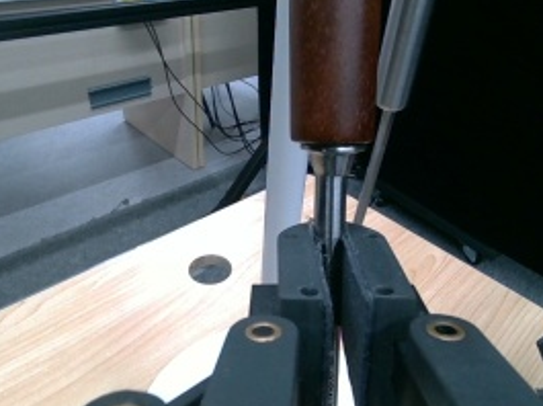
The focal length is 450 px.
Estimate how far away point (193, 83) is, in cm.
154.1
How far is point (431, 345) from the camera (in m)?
0.069
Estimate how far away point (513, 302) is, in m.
0.508
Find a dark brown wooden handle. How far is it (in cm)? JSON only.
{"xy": [332, 15], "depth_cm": 9.0}
